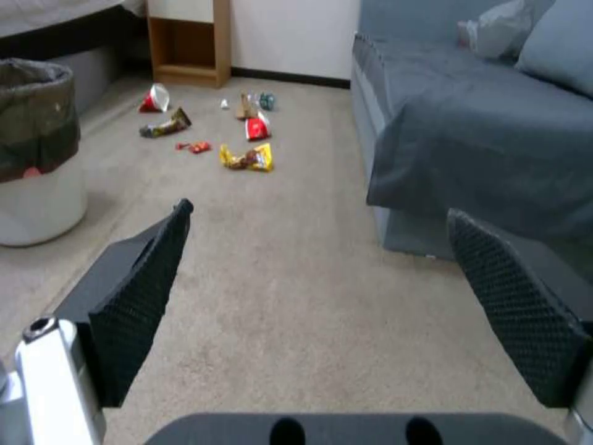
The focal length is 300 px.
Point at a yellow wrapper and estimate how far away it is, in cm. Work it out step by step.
Pixel: (258, 159)
Edge pixels: (220, 158), (272, 157)
Apparent span = sqrt((272 - 220)^2 + (158 - 157)^2) = 52 px
True span ≈ 17.8 cm
Distance from the camera = focal length * true span / apparent span = 300 * 17.8 / 52 = 102.7 cm
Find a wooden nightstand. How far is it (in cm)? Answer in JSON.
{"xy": [182, 47], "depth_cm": 190.4}
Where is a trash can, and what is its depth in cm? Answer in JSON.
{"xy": [42, 178], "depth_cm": 62.9}
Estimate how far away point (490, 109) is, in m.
0.59
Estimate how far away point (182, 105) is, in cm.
149.4
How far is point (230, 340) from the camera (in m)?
0.53
